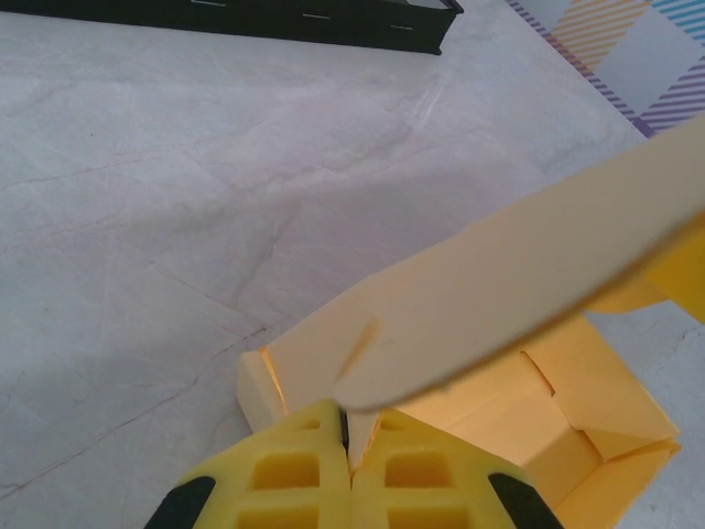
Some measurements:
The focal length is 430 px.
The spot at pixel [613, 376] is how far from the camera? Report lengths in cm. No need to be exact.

about 20 centimeters

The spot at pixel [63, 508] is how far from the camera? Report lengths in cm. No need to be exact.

about 13 centimeters

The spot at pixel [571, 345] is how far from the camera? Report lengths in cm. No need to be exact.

about 21 centimeters

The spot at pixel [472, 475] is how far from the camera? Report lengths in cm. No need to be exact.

about 6 centimeters

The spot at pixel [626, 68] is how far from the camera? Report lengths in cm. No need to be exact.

about 53 centimeters

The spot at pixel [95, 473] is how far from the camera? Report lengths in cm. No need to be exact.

about 14 centimeters

